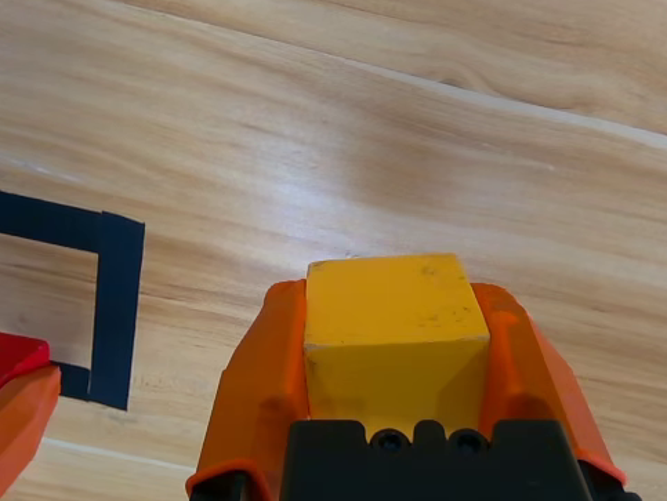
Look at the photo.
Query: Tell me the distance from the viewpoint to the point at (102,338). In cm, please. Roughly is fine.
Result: 27
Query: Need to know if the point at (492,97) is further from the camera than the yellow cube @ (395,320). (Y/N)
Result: Y
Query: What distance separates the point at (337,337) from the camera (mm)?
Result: 115
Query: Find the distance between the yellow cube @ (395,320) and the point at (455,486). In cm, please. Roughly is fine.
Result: 5
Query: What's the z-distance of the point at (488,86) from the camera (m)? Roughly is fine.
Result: 0.22
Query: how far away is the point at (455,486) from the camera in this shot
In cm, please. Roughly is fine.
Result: 7
